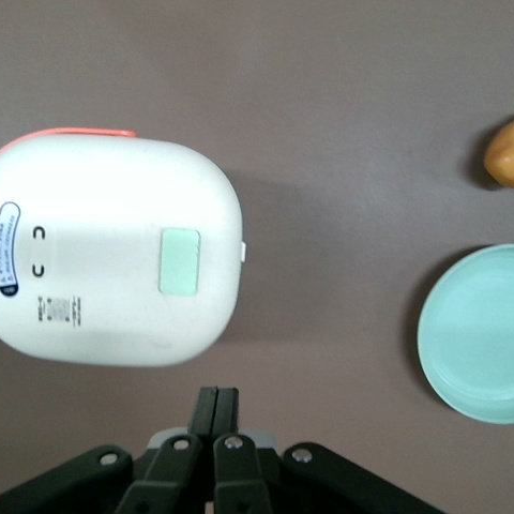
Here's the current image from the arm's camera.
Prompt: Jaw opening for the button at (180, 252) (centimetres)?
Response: I'd say 2.4 centimetres.

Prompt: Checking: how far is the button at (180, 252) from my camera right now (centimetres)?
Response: Depth: 27.2 centimetres.

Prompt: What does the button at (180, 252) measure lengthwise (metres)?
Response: It's 0.044 metres long.

